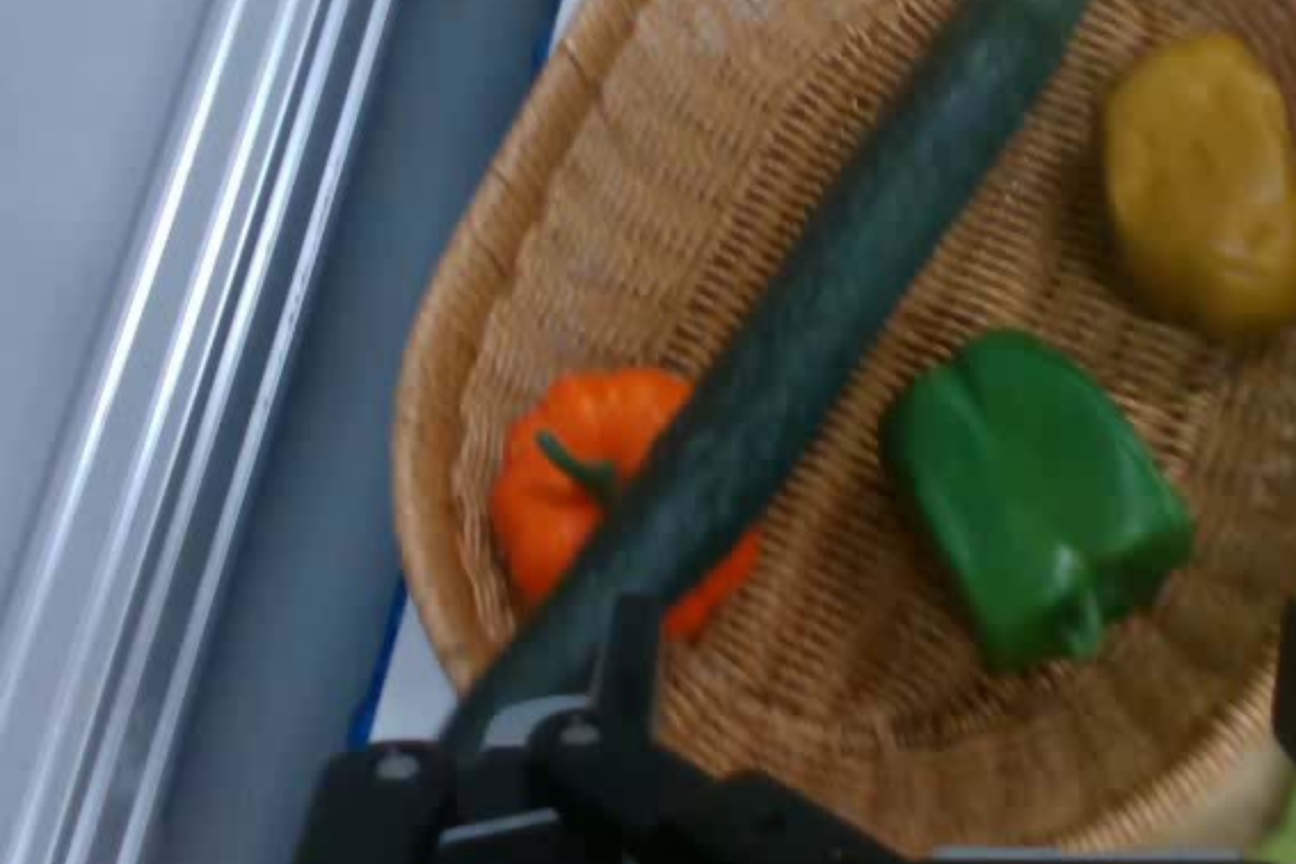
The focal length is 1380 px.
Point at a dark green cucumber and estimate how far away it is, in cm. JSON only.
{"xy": [714, 472], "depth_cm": 36.2}
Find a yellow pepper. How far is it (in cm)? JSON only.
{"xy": [1217, 225], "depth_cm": 37.7}
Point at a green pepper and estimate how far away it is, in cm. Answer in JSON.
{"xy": [1059, 529], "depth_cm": 34.5}
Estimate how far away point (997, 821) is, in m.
0.357
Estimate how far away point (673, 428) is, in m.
0.374
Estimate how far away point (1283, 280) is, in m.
0.375
